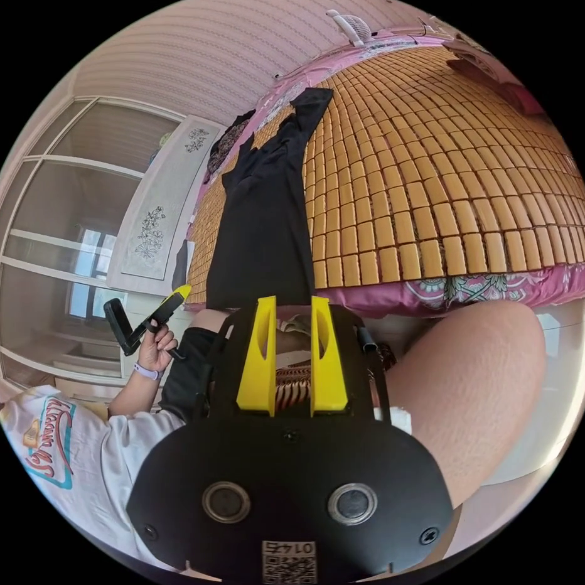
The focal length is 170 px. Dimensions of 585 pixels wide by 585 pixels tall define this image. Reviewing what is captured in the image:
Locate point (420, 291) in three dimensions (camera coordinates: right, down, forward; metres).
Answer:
(0.144, -0.002, 0.165)

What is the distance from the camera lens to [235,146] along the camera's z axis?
82.1 cm

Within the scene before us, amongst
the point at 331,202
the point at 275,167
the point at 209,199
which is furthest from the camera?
the point at 209,199

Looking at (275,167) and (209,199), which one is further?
(209,199)

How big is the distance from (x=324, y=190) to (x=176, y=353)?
45.0 cm

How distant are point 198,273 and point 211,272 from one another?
0.221 metres

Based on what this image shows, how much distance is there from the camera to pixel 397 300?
0.618ft

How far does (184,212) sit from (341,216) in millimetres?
1362

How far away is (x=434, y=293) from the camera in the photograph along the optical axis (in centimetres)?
15.7

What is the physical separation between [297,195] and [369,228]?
16.1cm

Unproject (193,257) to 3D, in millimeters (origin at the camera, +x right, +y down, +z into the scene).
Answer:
(-523, -187, 830)

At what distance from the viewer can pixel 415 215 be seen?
15.3cm

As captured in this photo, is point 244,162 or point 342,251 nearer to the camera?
point 342,251

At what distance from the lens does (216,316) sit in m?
0.512

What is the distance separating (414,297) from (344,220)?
0.133m

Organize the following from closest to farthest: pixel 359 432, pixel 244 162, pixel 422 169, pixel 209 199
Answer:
pixel 359 432 < pixel 422 169 < pixel 244 162 < pixel 209 199

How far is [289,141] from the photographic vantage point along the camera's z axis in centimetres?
35.5

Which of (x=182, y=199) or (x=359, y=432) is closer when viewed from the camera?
(x=359, y=432)

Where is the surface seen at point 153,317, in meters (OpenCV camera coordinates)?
(-0.288, 0.050, 0.291)

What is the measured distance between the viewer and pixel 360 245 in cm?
19.9

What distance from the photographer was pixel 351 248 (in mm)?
208

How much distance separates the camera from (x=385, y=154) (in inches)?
7.20

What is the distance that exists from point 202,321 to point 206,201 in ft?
2.731
